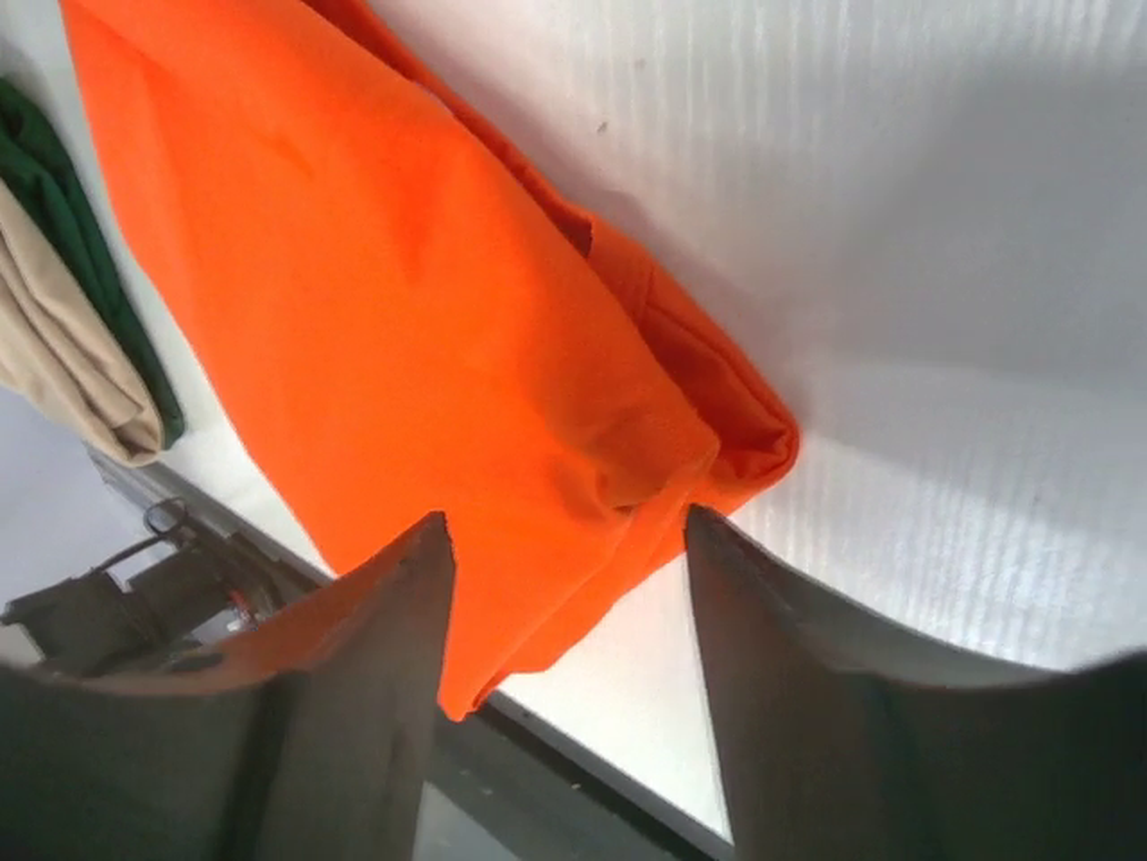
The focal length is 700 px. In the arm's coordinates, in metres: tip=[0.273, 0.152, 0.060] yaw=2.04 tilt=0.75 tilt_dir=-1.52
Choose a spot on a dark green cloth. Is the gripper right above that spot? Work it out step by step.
Dark green cloth: at (72, 207)
Where the gripper would land: (603, 496)
Offset right in the picture ≈ -0.399 m
Offset up in the picture ≈ -0.013 m, after correcting for the viewing angle (in raw pixels, the point is above the landing spot)
Picture right, in the arm's axes = (cos(yaw), sin(yaw)) = (cos(2.04), sin(2.04)) = (-0.452, 0.892)
Picture up, in the arm's axes = (-sin(yaw), cos(yaw)) = (-0.892, -0.452)
Move = offset right × picture right + offset up × picture up = -0.399 × (-0.452, 0.892) + (-0.013) × (-0.892, -0.452) = (0.192, -0.350) m
Goal = tip + move = (0.273, 0.152) + (0.192, -0.350) = (0.465, -0.198) m
Distance to move = √(0.192² + (-0.350)²) = 0.399 m
Lined up (within 0.02 m)? 0.399 ≥ 0.02, so no
